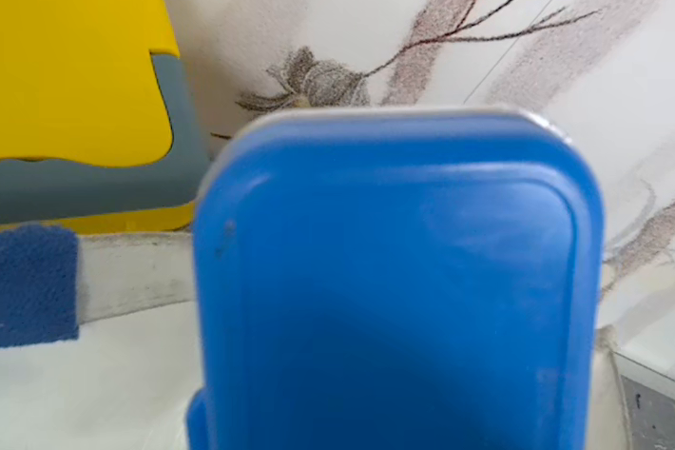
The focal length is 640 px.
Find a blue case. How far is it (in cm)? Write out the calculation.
Location: (395, 237)
Edges: (208, 429), (583, 429)
Size in pixels = 583 − 208 = 375 px
Physical size ≈ 4.6 cm
Depth = focal length × physical size / size in pixels = 640 × 4.6 / 375 = 7.9 cm
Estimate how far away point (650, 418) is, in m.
0.582
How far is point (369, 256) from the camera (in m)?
0.072
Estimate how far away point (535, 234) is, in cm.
7.3
